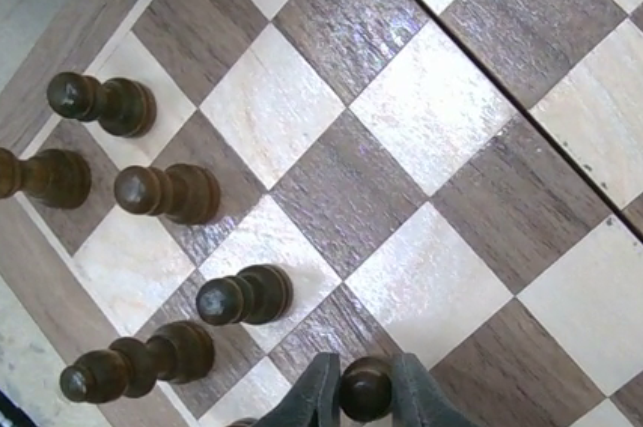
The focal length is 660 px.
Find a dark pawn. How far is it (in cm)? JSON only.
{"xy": [118, 101], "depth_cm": 16.8}
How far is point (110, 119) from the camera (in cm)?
16.9
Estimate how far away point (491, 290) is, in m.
0.15
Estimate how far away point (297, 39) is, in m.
0.16
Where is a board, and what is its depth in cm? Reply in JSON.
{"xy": [601, 154], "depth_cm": 14.3}
